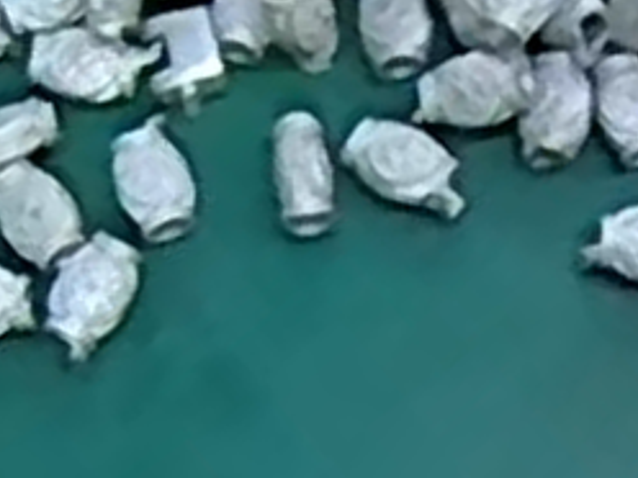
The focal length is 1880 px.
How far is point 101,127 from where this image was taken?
0.331m

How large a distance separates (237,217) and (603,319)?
6.4 centimetres

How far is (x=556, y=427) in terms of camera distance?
309 millimetres

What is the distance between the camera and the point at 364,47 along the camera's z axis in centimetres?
33.2

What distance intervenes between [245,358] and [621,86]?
8.0 centimetres

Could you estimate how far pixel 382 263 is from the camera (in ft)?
1.044

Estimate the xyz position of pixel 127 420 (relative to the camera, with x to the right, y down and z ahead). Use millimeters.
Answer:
(-32, 30, 314)

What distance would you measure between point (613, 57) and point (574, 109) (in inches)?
0.47

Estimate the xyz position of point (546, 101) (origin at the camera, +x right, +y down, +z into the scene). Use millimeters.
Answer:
(39, -24, 320)

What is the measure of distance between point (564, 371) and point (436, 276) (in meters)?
0.027

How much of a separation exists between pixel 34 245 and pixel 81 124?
2.4 centimetres

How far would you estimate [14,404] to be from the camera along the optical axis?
0.316 metres

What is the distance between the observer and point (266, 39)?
330 mm

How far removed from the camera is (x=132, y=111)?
331 mm

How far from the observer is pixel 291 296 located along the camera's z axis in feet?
1.044

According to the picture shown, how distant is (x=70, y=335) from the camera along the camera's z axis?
1.030 ft

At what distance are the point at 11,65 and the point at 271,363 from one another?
71mm

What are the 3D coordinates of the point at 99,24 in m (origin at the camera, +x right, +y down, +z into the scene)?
(-0.038, -0.037, 0.328)
